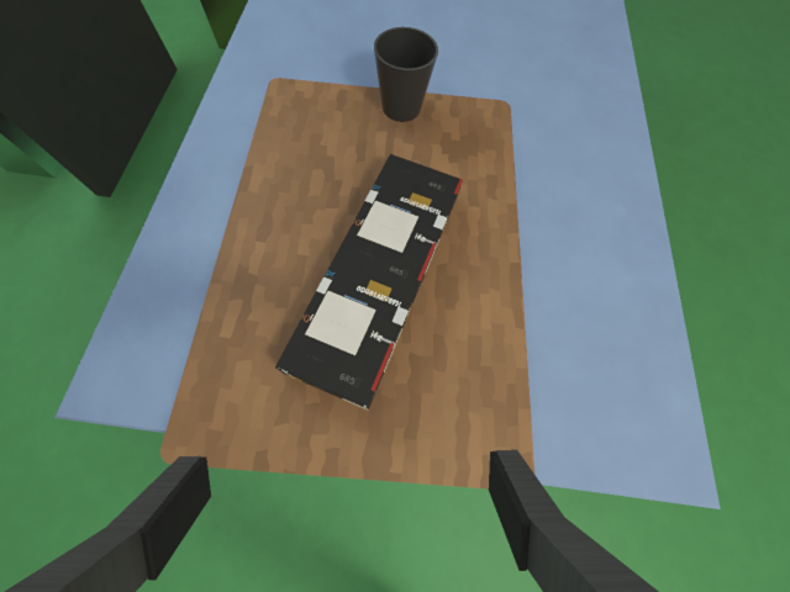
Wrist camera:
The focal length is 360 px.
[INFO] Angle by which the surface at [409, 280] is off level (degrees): 0
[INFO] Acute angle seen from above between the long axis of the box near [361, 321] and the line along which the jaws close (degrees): 67
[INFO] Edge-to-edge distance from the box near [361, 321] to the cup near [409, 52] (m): 0.080
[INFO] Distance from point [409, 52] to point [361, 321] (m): 0.339
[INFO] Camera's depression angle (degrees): 68
